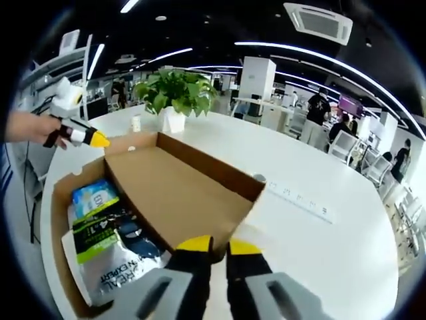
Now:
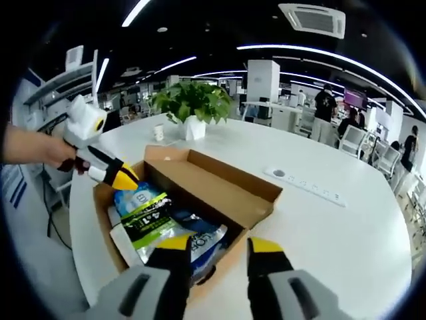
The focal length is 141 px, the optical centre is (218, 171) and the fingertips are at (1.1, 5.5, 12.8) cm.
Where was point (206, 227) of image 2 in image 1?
[148, 249]
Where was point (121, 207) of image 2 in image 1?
[78, 208]
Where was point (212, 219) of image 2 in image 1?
[158, 240]
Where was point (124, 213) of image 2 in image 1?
[80, 215]
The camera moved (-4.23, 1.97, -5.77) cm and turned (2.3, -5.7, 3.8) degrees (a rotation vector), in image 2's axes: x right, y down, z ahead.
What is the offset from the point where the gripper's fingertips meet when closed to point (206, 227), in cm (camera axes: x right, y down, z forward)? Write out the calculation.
Same point in image 1: (148, 249)
Lens distortion: too large to triangulate
Depth ≈ 18.9 cm
Right of the camera ≈ -1.8 cm
Down from the camera ≈ 7.9 cm
Offset = (right, down, depth) - fingertips = (-1.8, 7.9, 18.9) - (1.1, 5.5, 12.8) = (-2.9, 2.4, 6.1) cm
Would the fingertips close on that exact spot? no
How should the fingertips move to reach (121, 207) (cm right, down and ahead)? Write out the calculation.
Same point in image 1: (78, 208)
Lens distortion: too large to triangulate
Depth ≈ 24.4 cm
Right of the camera ≈ -21.1 cm
Down from the camera ≈ 7.8 cm
Offset = (right, down, depth) - fingertips = (-21.1, 7.8, 24.4) - (1.1, 5.5, 12.8) = (-22.2, 2.3, 11.6) cm
Would the fingertips close on that exact spot? no
